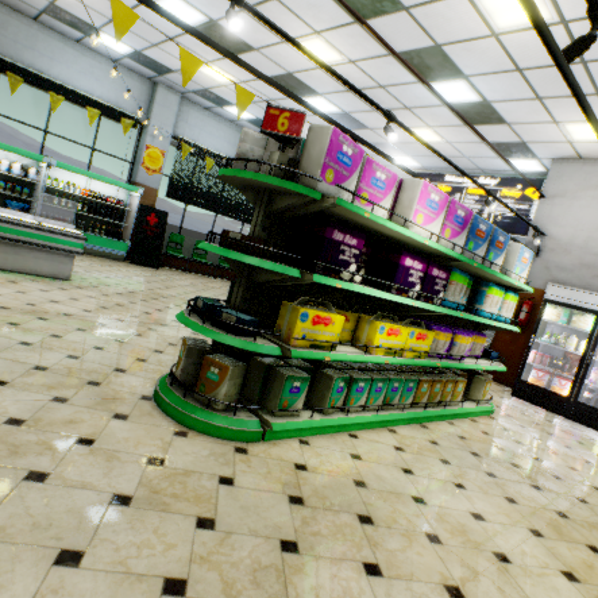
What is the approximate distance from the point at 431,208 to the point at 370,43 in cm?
433

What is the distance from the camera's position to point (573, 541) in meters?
2.98

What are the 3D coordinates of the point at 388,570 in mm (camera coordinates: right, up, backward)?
(468, -1415, -2180)

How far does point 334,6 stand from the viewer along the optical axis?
20.6 feet

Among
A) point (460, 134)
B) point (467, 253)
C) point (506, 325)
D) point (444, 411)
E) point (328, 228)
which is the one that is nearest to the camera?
point (328, 228)

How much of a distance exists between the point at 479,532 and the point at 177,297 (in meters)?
7.27

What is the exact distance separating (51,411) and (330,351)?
2029 millimetres

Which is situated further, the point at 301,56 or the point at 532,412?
the point at 301,56

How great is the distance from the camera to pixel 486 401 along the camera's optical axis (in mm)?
6275

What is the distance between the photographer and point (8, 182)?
1053cm

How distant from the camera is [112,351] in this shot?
4494 millimetres

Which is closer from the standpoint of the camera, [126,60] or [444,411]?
[444,411]

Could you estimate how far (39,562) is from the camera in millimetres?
1732

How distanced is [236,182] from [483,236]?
289 centimetres

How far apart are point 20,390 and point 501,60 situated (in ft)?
23.4

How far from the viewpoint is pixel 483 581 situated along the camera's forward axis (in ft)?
7.48

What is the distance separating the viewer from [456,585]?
2.19 m

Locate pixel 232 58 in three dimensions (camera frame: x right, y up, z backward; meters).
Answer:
(-0.55, 2.06, -3.82)

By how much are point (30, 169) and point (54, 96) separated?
189 centimetres

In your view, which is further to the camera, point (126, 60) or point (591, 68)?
point (126, 60)

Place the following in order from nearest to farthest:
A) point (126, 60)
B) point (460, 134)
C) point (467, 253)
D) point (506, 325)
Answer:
1. point (467, 253)
2. point (506, 325)
3. point (460, 134)
4. point (126, 60)

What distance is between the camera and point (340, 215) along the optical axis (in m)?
3.73

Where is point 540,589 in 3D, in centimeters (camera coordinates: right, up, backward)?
(138, -166, -233)
